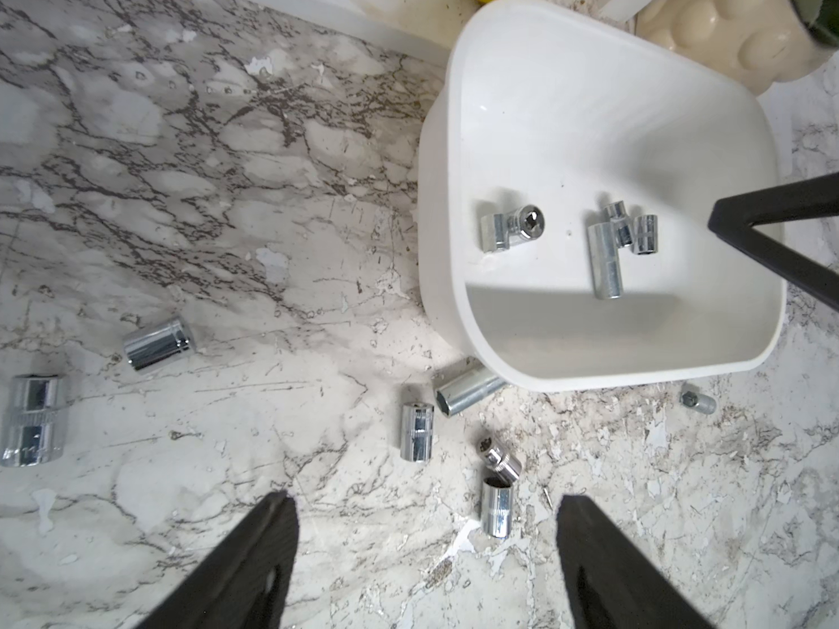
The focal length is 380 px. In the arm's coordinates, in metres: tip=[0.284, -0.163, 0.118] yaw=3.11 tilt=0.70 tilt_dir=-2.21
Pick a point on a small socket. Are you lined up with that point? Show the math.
Small socket: at (496, 506)
Going straight down, the gripper lands at: (333, 421)
Offset right in the image: about 0.089 m
Offset up in the image: about -0.049 m
Image right, in the arm's axes = (cos(yaw), sin(yaw)) = (cos(3.11), sin(3.11)) = (-1.000, 0.032)
Image up, in the arm's axes = (-sin(yaw), cos(yaw)) = (-0.032, -1.000)
Move = offset right * image right + offset up * image up = 0.089 * (-1.000, 0.032) + (-0.049) * (-0.032, -1.000) = (-0.087, 0.052) m
Goal = tip + move = (0.284, -0.163) + (-0.087, 0.052) = (0.197, -0.111) m
Length of the move = sqrt((-0.087)^2 + 0.052^2) = 0.101 m
Lined up (within 0.02 m)? 0.101 >= 0.02, so no
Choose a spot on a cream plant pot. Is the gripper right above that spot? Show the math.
Cream plant pot: at (730, 15)
Going straight down, the gripper lands at: (333, 421)
Offset right in the image: about 0.204 m
Offset up in the image: about 0.212 m
Image right, in the arm's axes = (cos(yaw), sin(yaw)) = (cos(3.11), sin(3.11)) = (-1.000, 0.032)
Image up, in the arm's axes = (-sin(yaw), cos(yaw)) = (-0.032, -1.000)
Move = offset right * image right + offset up * image up = 0.204 * (-1.000, 0.032) + 0.212 * (-0.032, -1.000) = (-0.211, -0.205) m
Goal = tip + move = (0.284, -0.163) + (-0.211, -0.205) = (0.073, -0.368) m
Length of the move = sqrt((-0.211)^2 + (-0.205)^2) = 0.294 m
Lined up (within 0.02 m)? 0.294 >= 0.02, so no
